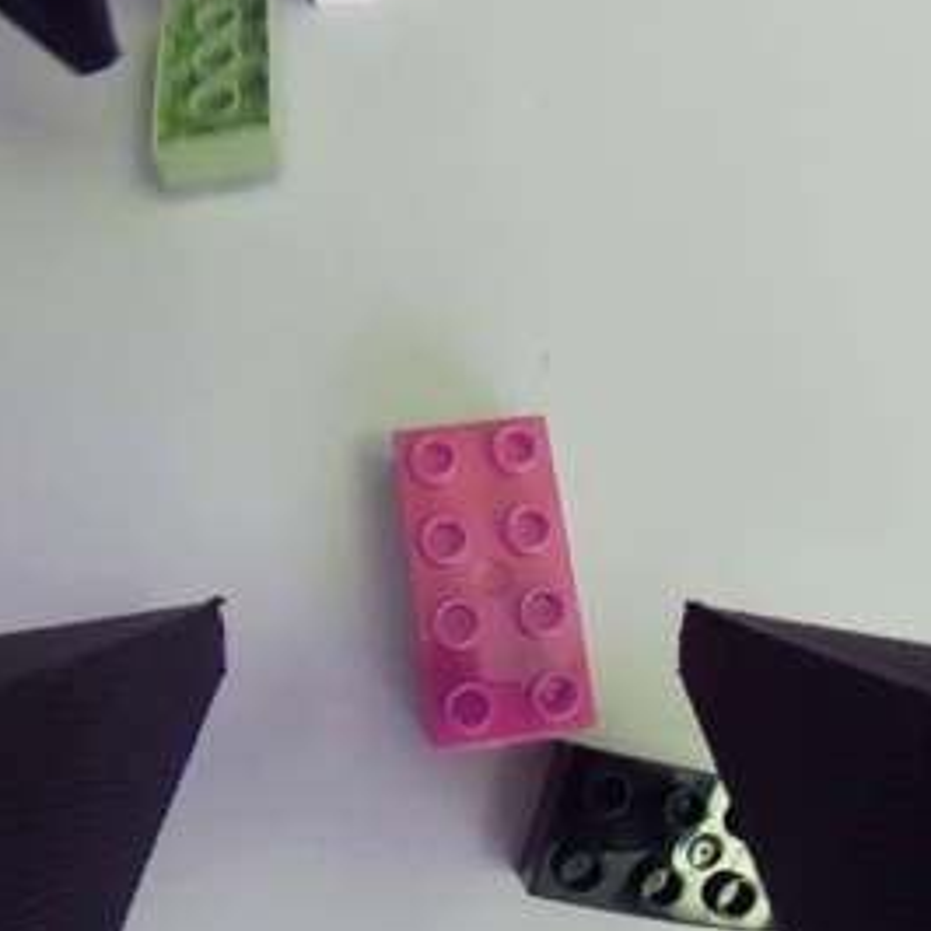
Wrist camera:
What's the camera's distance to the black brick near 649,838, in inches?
about 5.2 inches
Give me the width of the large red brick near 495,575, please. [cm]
about 3.1 centimeters
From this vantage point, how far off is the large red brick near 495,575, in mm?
about 149 millimeters
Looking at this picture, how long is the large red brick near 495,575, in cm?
about 6.2 centimeters
